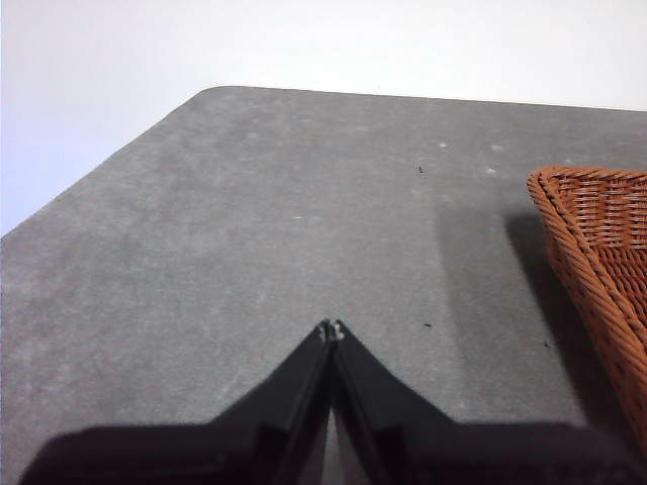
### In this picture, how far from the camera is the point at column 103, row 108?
Approximately 78.7 centimeters

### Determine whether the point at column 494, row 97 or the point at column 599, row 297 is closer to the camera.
The point at column 599, row 297

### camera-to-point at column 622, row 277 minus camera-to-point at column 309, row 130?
Approximately -26.4 centimeters

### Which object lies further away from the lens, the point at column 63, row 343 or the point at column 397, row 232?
The point at column 397, row 232

